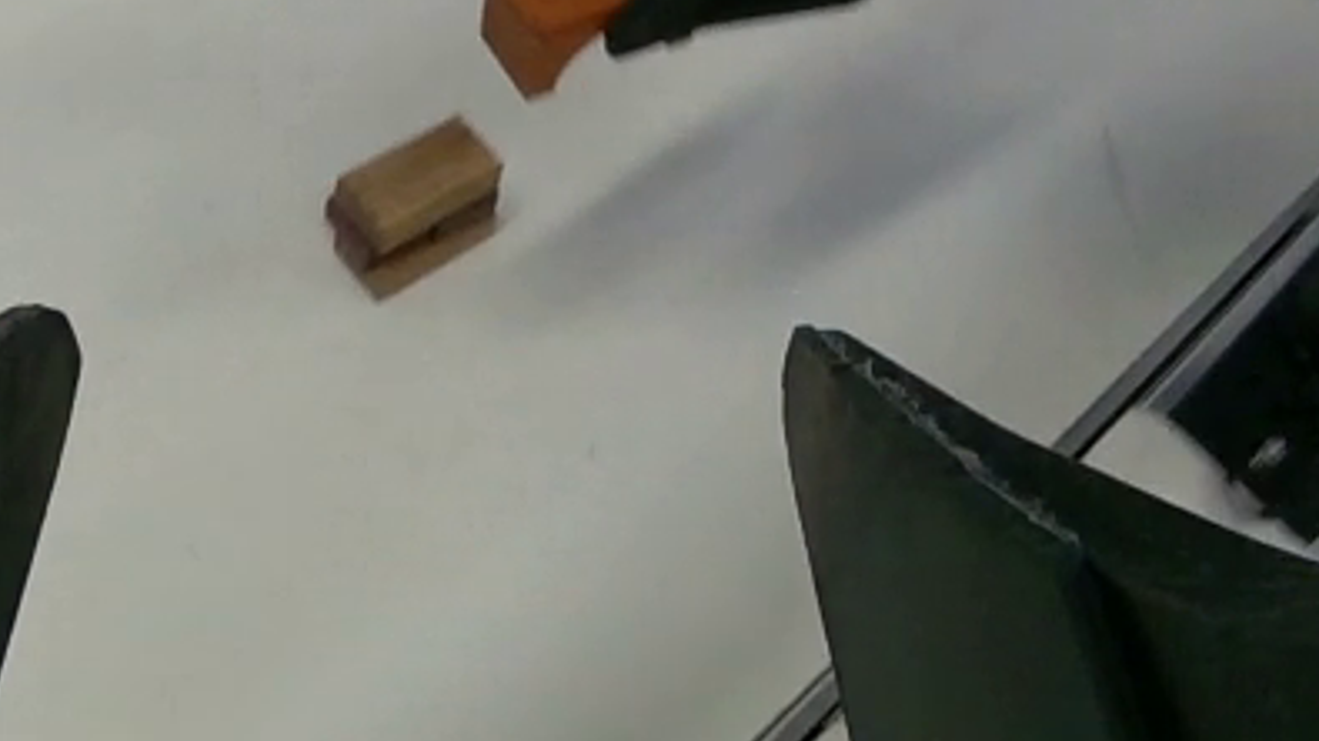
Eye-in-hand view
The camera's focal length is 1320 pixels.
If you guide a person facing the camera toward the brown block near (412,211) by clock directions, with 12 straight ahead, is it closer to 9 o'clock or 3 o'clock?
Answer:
3 o'clock
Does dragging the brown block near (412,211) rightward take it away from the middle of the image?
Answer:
no
